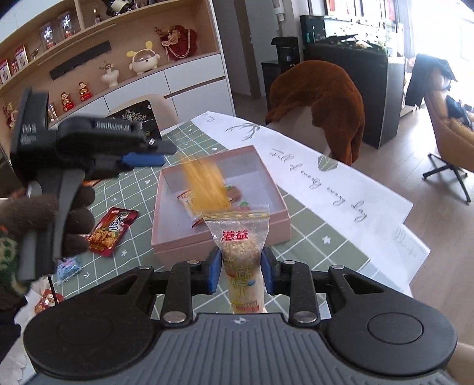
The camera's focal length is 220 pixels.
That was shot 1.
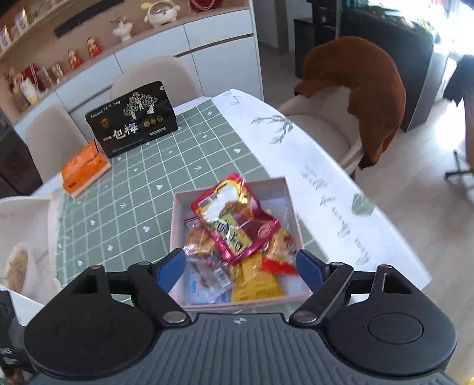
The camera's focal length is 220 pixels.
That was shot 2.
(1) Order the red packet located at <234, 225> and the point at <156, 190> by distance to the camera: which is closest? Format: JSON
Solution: {"value": "red packet located at <234, 225>"}
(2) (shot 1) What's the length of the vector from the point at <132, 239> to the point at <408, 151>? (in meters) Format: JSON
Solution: {"value_m": 2.406}
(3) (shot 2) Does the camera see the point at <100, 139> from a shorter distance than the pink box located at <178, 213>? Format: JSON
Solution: {"value": false}
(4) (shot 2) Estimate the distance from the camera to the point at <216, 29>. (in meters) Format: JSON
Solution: {"value_m": 1.030}
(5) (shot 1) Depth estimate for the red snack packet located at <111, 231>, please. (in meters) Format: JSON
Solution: {"value_m": 0.397}
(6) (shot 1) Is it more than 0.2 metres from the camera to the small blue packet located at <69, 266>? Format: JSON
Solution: {"value": true}
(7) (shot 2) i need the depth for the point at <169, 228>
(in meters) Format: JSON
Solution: {"value_m": 0.425}
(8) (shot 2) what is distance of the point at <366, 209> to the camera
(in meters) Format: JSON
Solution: {"value_m": 0.367}
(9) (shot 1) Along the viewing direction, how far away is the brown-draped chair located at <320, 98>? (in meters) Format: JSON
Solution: {"value_m": 0.884}
